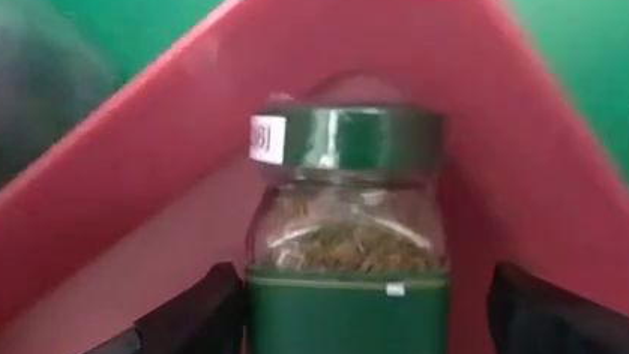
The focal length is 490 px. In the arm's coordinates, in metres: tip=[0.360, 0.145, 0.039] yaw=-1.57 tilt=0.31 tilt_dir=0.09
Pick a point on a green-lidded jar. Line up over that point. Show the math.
Green-lidded jar: pixel (347, 290)
Spot straight below the gripper: (364, 288)
Offset right in the picture ~ -0.005 m
Offset up in the picture ~ 0.004 m
Picture right, in the arm's axes = (cos(yaw), sin(yaw)) = (cos(-1.57), sin(-1.57)) = (0.001, -1.000)
Picture up, in the arm's axes = (-sin(yaw), cos(yaw)) = (1.000, 0.001)
Move = offset right * picture right + offset up * picture up = -0.005 * (0.001, -1.000) + 0.004 * (1.000, 0.001) = (0.004, 0.005) m
Target = tip + move = (0.360, 0.145) + (0.004, 0.005) = (0.364, 0.150) m
Distance to move = sqrt(0.004**2 + 0.005**2) = 0.006 m
Lined up already (within 0.02 m)? 0.006 < 0.02, so yes
